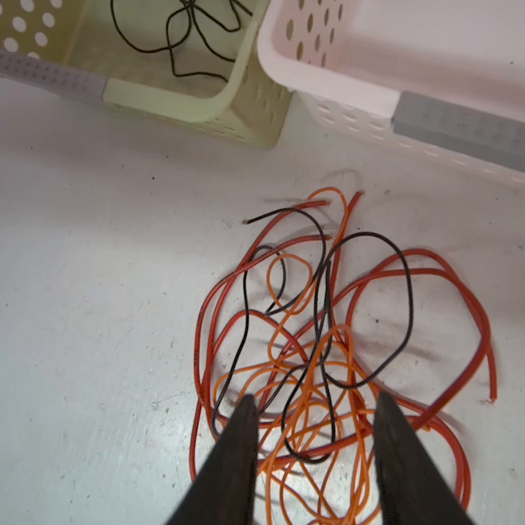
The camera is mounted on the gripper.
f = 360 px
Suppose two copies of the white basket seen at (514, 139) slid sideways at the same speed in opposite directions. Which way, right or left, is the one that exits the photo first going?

Right

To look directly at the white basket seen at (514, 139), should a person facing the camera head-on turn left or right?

Left

